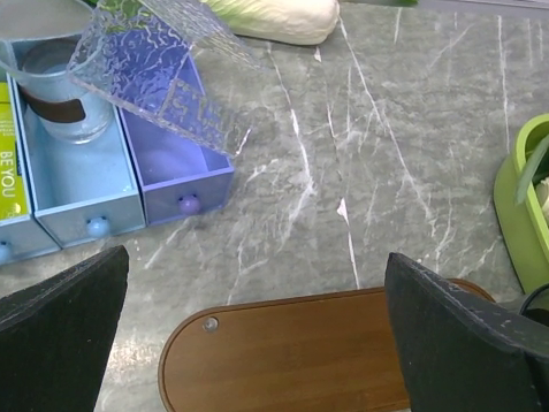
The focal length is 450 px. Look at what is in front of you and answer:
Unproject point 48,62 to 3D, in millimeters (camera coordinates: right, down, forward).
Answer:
(-195, -124, 387)

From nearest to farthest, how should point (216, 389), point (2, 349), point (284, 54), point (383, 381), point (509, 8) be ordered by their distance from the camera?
1. point (2, 349)
2. point (216, 389)
3. point (383, 381)
4. point (284, 54)
5. point (509, 8)

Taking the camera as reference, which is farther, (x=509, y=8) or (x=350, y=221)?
(x=509, y=8)

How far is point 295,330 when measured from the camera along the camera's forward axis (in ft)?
1.218

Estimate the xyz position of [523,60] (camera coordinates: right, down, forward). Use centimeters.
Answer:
(32.9, -19.3, 59.3)

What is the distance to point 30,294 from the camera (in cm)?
10.1

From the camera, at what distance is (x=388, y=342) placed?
382mm

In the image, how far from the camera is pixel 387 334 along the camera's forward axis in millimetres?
385

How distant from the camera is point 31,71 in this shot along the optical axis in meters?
0.373

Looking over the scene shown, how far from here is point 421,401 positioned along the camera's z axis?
0.111 meters

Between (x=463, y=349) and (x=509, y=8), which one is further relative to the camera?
(x=509, y=8)

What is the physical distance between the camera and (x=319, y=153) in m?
0.476

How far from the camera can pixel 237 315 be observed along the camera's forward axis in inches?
14.47

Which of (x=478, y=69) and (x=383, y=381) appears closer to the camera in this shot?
(x=383, y=381)

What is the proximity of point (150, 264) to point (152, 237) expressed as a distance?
0.025 m

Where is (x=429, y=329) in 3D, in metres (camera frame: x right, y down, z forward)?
(0.037, 0.029, 0.106)

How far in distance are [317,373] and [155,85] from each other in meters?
0.279

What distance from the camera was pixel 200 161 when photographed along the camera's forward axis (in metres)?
0.442

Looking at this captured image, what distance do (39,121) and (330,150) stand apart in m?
0.283

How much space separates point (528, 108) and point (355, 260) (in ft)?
1.055

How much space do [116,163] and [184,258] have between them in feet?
0.368

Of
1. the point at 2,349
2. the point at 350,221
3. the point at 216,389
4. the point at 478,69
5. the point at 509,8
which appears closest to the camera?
the point at 2,349

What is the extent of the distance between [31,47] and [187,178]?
0.176 meters
